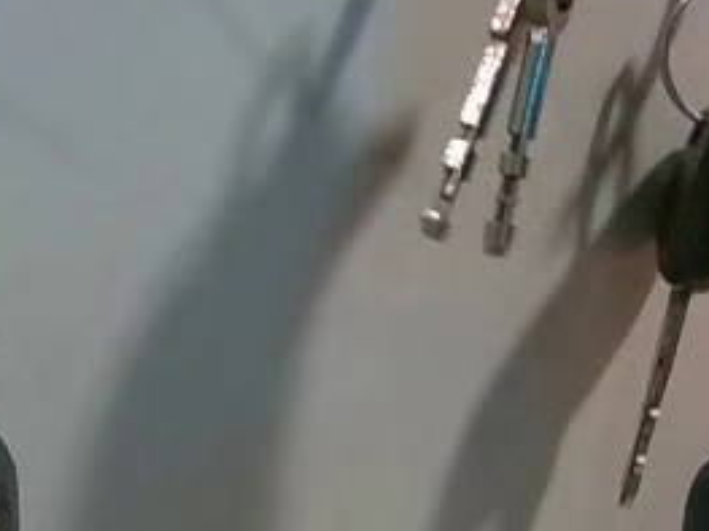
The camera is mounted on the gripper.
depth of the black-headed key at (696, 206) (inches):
8
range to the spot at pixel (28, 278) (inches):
6
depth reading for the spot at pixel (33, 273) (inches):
6
